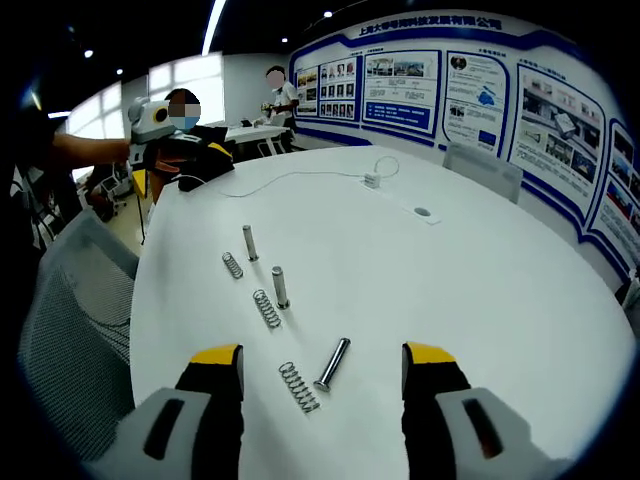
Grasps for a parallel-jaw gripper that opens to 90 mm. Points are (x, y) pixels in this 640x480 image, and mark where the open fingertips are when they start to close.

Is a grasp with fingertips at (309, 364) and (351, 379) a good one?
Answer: Yes

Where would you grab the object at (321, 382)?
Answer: [[319, 356], [349, 370]]

